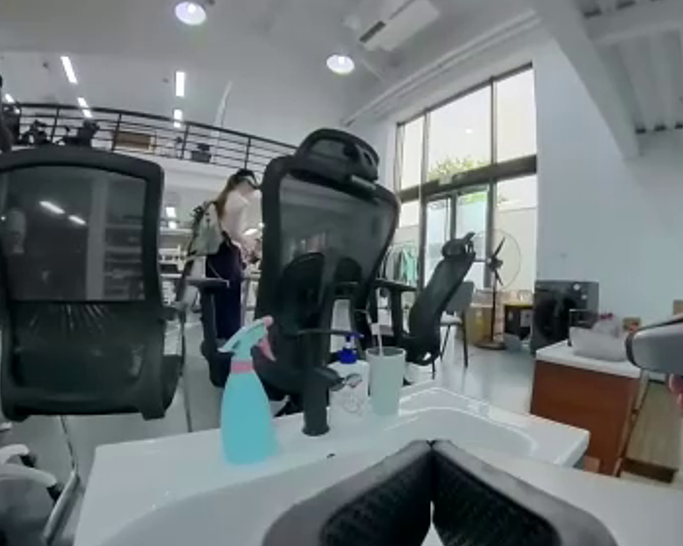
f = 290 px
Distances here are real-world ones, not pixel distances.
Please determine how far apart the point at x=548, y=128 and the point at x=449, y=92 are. 2.28 meters
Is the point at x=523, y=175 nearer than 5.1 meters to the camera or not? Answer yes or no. yes
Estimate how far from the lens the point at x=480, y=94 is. 4.32 meters
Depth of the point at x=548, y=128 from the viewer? 3.10 meters
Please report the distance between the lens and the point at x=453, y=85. 4.48 meters
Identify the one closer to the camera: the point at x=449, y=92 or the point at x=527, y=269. the point at x=527, y=269
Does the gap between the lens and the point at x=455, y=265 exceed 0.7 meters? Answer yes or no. yes
